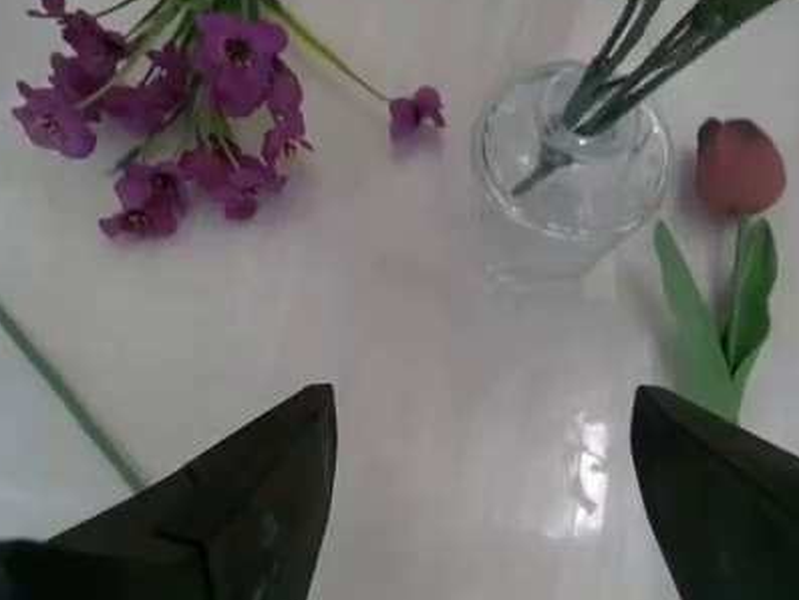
how much to nudge the hand left or right for the maroon tulip at 737,168
1. 0.12 metres left
2. 0.12 metres right
2
How far forward until the jaws are level with the maroon tulip at 737,168?
1. 0.10 metres
2. 0.19 metres
2
To get the maroon tulip at 737,168 straight ahead of the gripper, up or down in its camera view?
1. up
2. down
1
